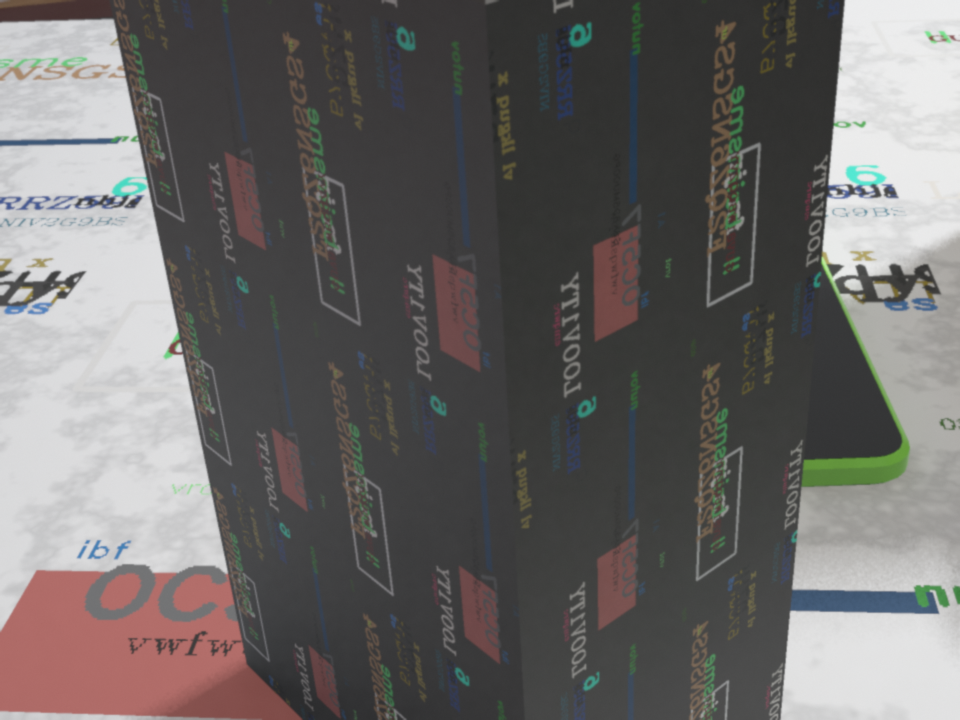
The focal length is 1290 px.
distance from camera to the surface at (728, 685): 228 millimeters
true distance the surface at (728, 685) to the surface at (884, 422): 127 millimeters
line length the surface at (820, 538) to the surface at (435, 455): 157 millimeters
